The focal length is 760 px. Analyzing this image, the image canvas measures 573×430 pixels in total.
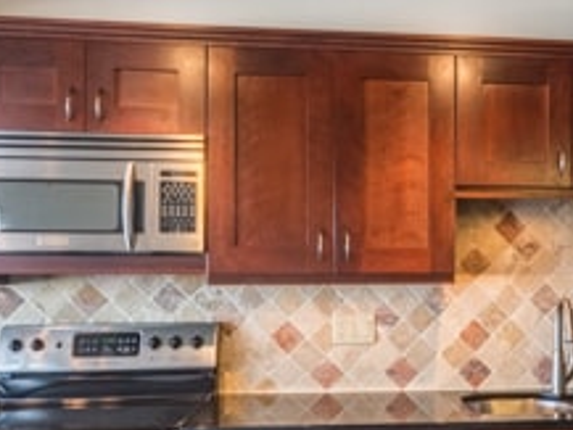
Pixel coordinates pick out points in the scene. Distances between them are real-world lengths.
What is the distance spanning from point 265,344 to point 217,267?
439 mm

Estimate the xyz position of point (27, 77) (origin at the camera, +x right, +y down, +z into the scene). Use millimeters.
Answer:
(-808, -427, 2762)

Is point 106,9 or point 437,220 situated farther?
point 106,9

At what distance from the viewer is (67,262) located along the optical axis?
2.69 m

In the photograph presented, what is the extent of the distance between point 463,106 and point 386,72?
29cm

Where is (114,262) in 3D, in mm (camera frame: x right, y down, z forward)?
(-547, 172, 2682)

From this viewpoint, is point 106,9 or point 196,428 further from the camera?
point 106,9

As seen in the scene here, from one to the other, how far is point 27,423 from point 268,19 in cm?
166

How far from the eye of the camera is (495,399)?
8.86 feet

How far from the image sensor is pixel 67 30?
108 inches

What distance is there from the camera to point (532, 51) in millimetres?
2652

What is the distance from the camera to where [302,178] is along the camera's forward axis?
8.74 ft

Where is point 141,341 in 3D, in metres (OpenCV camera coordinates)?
(-0.51, 0.47, 2.89)

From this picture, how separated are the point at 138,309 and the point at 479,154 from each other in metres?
1.38

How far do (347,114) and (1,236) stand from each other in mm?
1193

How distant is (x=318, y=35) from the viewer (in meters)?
2.69

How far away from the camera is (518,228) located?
2.90m

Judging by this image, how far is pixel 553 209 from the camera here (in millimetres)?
2896

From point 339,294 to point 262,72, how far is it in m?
0.86

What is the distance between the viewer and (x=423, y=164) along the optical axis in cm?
264

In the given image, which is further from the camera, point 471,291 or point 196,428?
point 471,291
